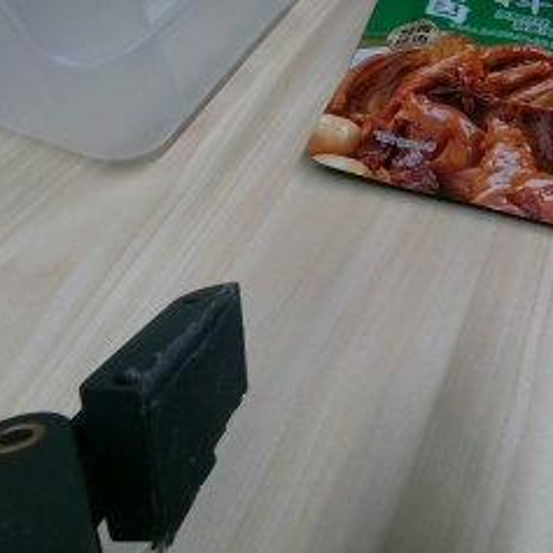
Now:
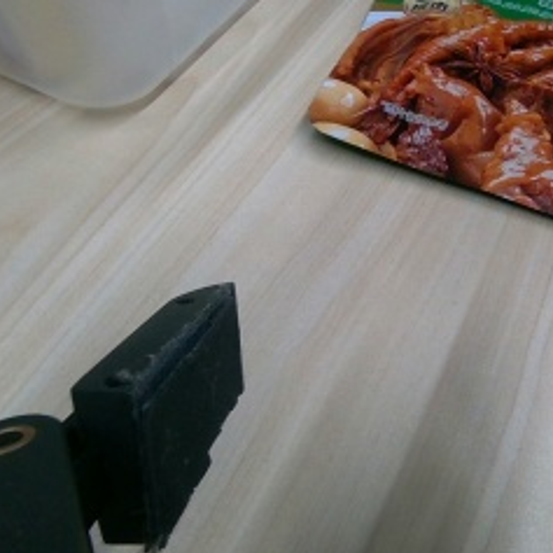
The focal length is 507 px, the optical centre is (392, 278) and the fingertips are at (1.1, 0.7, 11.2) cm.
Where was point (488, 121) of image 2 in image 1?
[472, 139]
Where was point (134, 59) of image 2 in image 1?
[148, 114]
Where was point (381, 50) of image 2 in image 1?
[370, 83]
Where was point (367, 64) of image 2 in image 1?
[358, 98]
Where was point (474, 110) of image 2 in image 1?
[459, 131]
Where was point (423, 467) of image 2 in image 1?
[435, 458]
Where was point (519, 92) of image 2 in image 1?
[499, 110]
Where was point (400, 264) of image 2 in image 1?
[401, 276]
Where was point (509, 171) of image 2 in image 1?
[495, 184]
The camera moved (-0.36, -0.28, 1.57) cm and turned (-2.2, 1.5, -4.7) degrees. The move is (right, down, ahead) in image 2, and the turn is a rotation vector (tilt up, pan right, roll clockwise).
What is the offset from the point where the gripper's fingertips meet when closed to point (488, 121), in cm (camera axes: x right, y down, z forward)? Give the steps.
Match in image 1: (472, 139)
Lens distortion: small
Without the rotation = (472, 139) rotated by (2.2, -1.5, 4.7) degrees = (471, 125)
Shift in x = 471 - 488 = -17 px
Pixels from centre = 471 - 392 = 79 px
Depth = (focal length * move right - pixels from centre * move ahead) / shift = (507 * (-0.36) - 79 * 1.57) / (-17) = (-182.52 - 124.03) / (-17) = -306.55 / (-17) = 18.0 cm
Right of the camera = (x - centre x) * depth / focal length = (488 - 392) * 18.0 / 507 = 3.4 cm
Down from the camera = (y - centre y) * depth / focal length = (121 - 278) * 18.0 / 507 = -5.6 cm
From the fingertips = (right, down, depth) - fingertips = (3.4, -5.6, 18.0) - (1.1, 0.7, 11.2) = (2.3, -6.3, 6.8) cm
Is that point where the fingertips would close? no
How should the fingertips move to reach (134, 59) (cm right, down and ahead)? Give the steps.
Match in image 1: (148, 114)
Lens distortion: small, but the parallax is too slight for a reliable depth
Depth ≈ 16.2 cm
Right of the camera = (x - centre x) * depth / focal length = (134 - 392) * 16.2 / 507 = -8.2 cm
Down from the camera = (y - centre y) * depth / focal length = (59 - 278) * 16.2 / 507 = -7.0 cm
From the fingertips = (right, down, depth) - fingertips = (-8.2, -7.0, 16.2) - (1.1, 0.7, 11.2) = (-9.3, -7.7, 5.0) cm
Is that point where the fingertips would close? no
